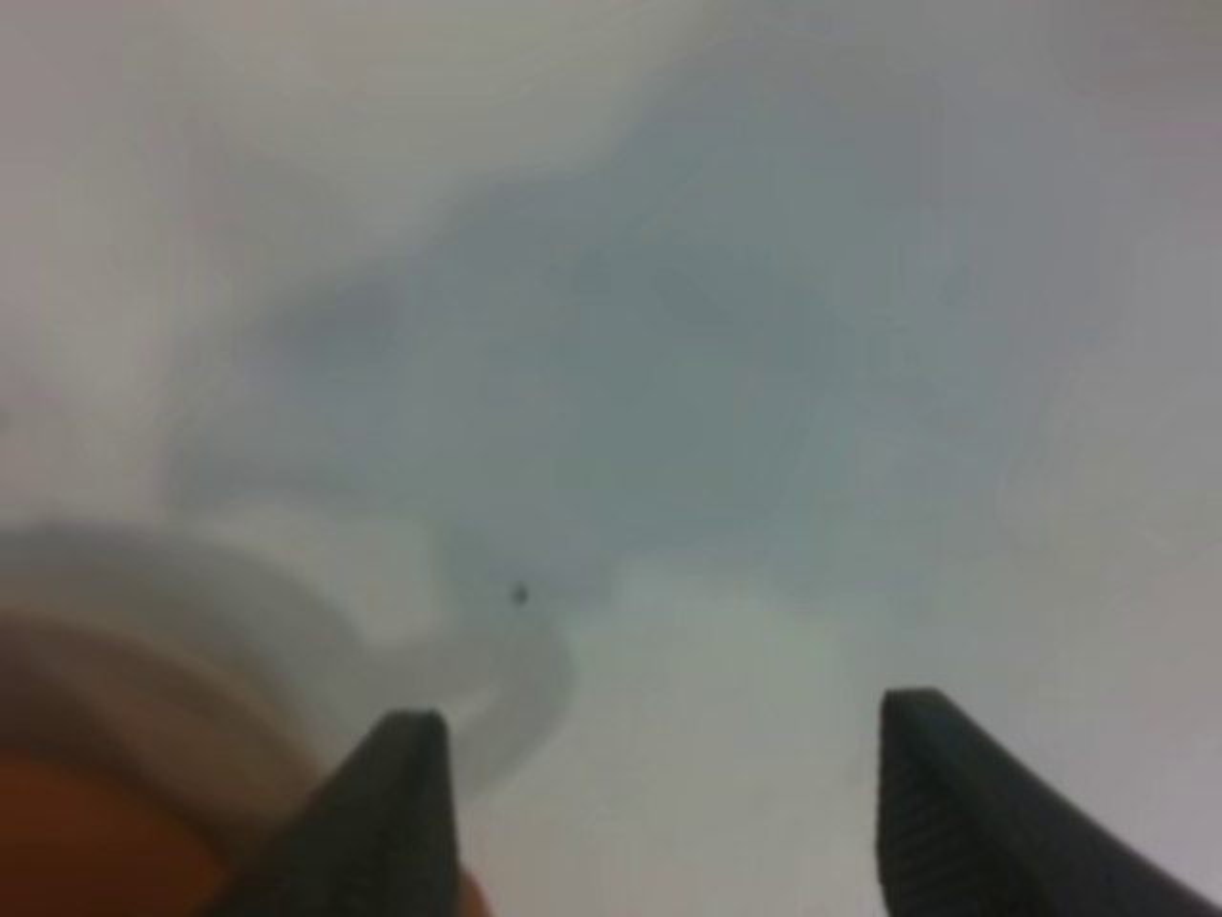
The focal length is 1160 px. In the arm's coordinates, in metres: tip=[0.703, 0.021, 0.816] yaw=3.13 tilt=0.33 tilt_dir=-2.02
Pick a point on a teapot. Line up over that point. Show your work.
Teapot: pixel (77, 841)
Where the gripper would land: (567, 625)
Error right in the image ≈ -0.069 m
Error up in the image ≈ -0.028 m
Image right, in the arm's axes = (cos(yaw), sin(yaw)) = (cos(3.13), sin(3.13)) = (-1.000, 0.012)
Image up, in the arm's axes = (-sin(yaw), cos(yaw)) = (-0.012, -1.000)
Move = error right × image right + error up × image up = -0.069 × (-1.000, 0.012) + (-0.028) × (-0.012, -1.000) = (0.069, 0.027) m
New position = tip + move = (0.703, 0.021) + (0.069, 0.027) = (0.772, 0.048) m
Length of the move = √(0.069² + 0.027²) = 0.074 m
Lined up before moving (within 0.02 m)? 0.074 ≥ 0.02, so no
